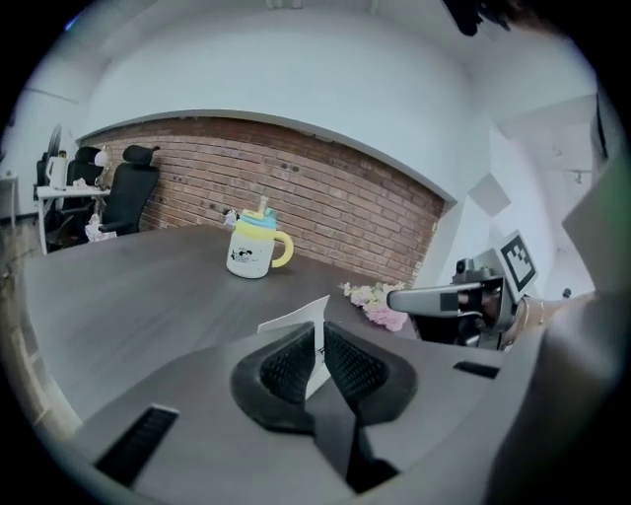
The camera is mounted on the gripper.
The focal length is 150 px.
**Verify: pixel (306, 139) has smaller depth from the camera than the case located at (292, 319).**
No.

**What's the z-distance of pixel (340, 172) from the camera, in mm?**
813 mm.

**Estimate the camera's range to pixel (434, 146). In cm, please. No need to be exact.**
67 cm.

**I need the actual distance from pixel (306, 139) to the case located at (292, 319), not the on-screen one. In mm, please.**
936 mm.

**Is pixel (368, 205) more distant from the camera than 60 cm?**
Yes.

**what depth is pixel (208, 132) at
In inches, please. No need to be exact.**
27 in.

